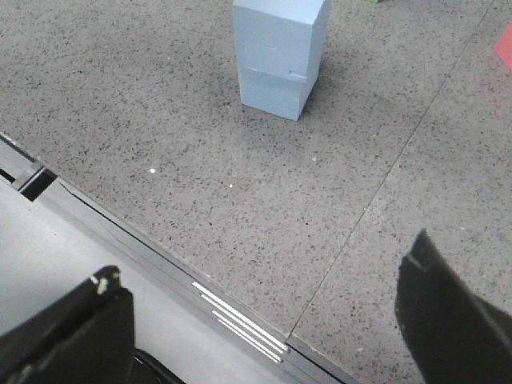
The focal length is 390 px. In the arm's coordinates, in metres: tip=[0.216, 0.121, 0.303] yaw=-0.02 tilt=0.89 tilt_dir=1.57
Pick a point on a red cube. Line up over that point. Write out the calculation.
Red cube: at (504, 47)
Where the gripper would land: (270, 363)
Error right in the image ≈ 0.248 m
Error up in the image ≈ 0.289 m
Image right, in the arm's axes = (cos(yaw), sin(yaw)) = (cos(-0.02), sin(-0.02)) = (1.000, -0.020)
Image up, in the arm's axes = (-sin(yaw), cos(yaw)) = (0.020, 1.000)
Move = error right * image right + error up * image up = 0.248 * (1.000, -0.020) + 0.289 * (0.020, 1.000) = (0.254, 0.284) m
Goal = tip + move = (0.216, 0.121) + (0.254, 0.284) = (0.470, 0.405) m
Length of the move = sqrt(0.254^2 + 0.284^2) = 0.381 m
Lined up to begin with (within 0.02 m)? 0.381 >= 0.02, so no
